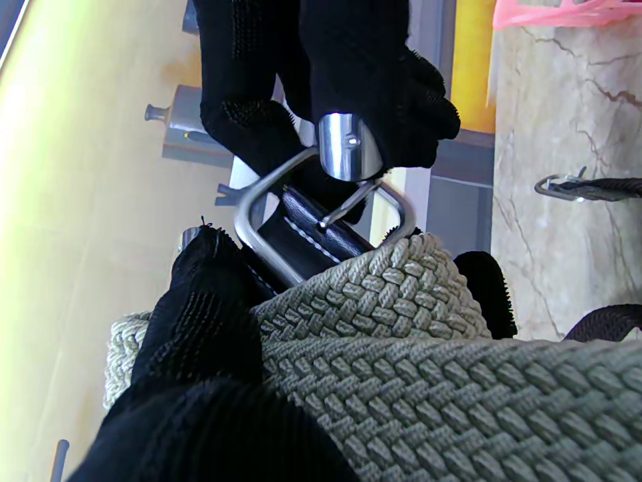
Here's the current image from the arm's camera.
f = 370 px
Between the beige woven belt near column 405, row 375 and the spot at pixel column 132, row 270, the lens is nearest to the beige woven belt near column 405, row 375.
Between the spot at pixel column 156, row 281 and the spot at pixel column 572, row 171, the lens is nearest to the spot at pixel column 572, row 171.
Between the spot at pixel column 529, row 57 and the spot at pixel column 569, row 316, the lens is nearest to the spot at pixel column 569, row 316.
Between the spot at pixel column 39, row 138 and the spot at pixel column 11, row 385, the lens is nearest to the spot at pixel column 11, row 385.
Taking depth into account, the beige woven belt near column 405, row 375 and the spot at pixel column 529, row 57 are 48 cm apart.
